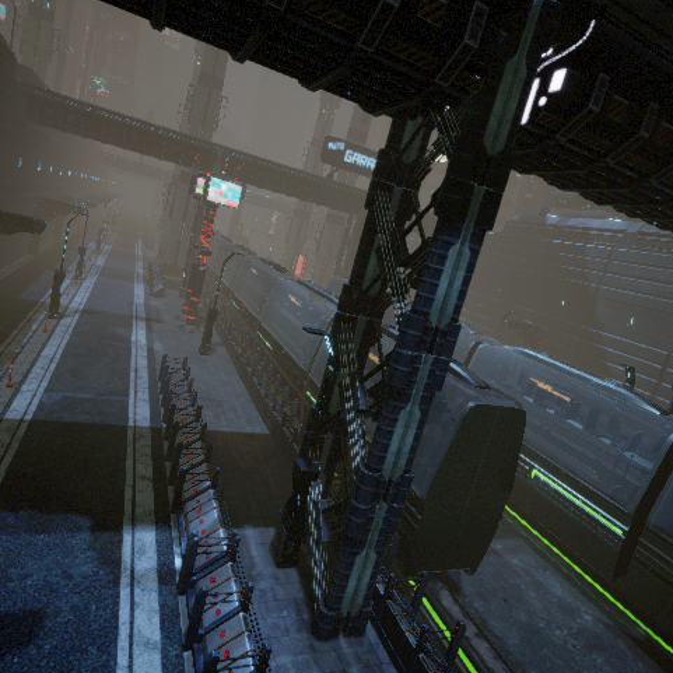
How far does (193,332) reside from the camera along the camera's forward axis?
88.3 feet

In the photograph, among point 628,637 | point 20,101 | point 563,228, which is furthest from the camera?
point 563,228

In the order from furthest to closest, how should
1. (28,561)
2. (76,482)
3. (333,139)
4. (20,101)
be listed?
(333,139) → (20,101) → (76,482) → (28,561)

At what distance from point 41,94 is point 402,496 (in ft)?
116

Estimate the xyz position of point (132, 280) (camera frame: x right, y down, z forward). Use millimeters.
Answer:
(-17365, -4829, 36832)

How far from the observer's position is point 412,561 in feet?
38.2

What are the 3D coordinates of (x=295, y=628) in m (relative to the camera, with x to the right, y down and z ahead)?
(-0.84, 5.79, 9.26)

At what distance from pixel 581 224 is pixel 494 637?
33.1 meters

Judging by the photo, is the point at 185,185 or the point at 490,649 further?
the point at 185,185

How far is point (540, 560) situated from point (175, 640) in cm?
1271

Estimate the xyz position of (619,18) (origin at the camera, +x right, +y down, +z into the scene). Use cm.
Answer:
(453, -513, 715)

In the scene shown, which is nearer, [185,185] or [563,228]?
[563,228]

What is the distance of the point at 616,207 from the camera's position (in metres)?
11.7

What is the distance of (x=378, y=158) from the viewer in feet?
31.0

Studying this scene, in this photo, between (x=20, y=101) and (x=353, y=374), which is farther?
(x=20, y=101)

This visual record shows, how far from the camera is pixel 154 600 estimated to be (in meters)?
8.88

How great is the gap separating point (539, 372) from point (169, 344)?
95.3 feet

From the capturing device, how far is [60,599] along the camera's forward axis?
328 inches

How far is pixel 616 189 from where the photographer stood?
31.4ft

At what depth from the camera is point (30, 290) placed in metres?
26.3

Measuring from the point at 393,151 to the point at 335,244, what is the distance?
40196mm

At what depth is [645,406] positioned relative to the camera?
14522 millimetres

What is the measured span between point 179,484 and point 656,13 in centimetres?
1302
